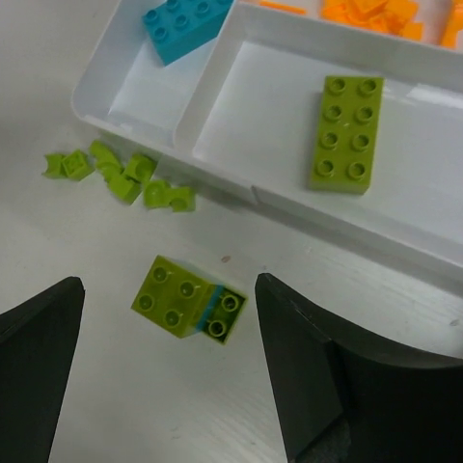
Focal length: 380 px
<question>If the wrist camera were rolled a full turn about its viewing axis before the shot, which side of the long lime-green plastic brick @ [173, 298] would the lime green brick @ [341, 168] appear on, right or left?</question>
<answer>right</answer>
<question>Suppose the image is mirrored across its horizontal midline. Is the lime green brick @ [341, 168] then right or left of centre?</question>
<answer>right</answer>
